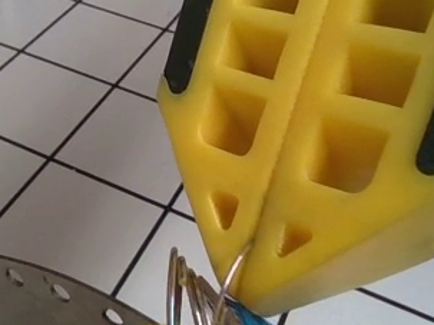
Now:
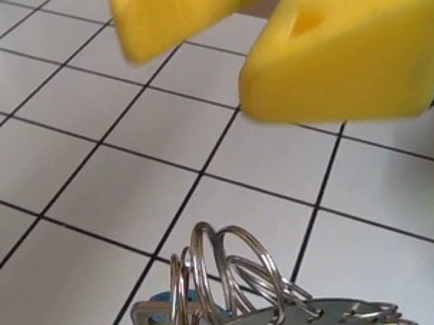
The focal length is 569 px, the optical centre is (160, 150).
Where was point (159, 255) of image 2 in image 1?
[173, 207]
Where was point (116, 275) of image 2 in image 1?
[128, 225]
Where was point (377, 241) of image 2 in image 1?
hidden
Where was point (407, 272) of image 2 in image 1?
hidden
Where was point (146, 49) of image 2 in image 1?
moved
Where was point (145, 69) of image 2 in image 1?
[165, 12]
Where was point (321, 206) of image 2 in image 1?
hidden
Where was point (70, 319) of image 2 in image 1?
[79, 268]
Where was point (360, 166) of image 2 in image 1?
hidden
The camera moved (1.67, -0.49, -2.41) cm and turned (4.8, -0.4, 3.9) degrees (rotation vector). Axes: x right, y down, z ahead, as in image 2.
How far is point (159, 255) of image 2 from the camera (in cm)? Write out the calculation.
Match in image 1: (173, 207)
Lens distortion: small
Without the rotation = (173, 207) rotated by (-4.8, 0.4, -3.9) degrees = (183, 254)
Shift in x = 183 - 159 = 24 px
Pixels from centre = 183 - 160 = 23 px
Depth = (focal length * move right - pixels from centre * move ahead) / shift = (569 * 1.67 - 23 * (-2.41)) / 24 = (950.23 - (-55.43)) / 24 = 1005.66 / 24 = 41.9 cm
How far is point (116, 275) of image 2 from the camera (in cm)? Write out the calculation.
Match in image 1: (128, 225)
Lens distortion: small
Without the rotation = (128, 225) rotated by (-4.8, 0.4, -3.9) degrees = (138, 276)
Shift in x = 138 - 116 = 22 px
Pixels from centre = 138 - 160 = -22 px
Depth = (focal length * move right - pixels from centre * move ahead) / shift = (569 * 1.67 - (-22) * (-2.41)) / 22 = (950.23 - 53.02) / 22 = 897.21 / 22 = 40.8 cm
